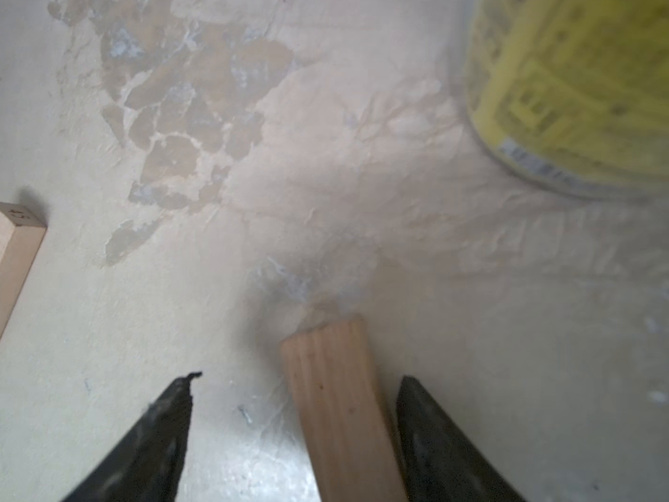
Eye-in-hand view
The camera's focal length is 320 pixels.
Is the plain wood slab block at (341, 411) left or right of the robot hand?
Options: left | right
Answer: right
